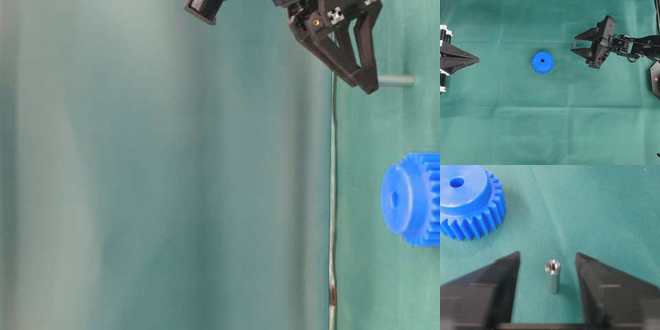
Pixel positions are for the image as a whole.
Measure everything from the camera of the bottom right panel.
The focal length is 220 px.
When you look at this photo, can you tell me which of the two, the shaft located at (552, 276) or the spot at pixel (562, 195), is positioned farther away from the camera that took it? The spot at pixel (562, 195)
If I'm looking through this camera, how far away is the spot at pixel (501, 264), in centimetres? 12.3 cm
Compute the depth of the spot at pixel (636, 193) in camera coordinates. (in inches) 10.3 in
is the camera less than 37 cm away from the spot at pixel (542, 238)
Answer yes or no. Yes
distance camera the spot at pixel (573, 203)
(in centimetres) 25.4 cm
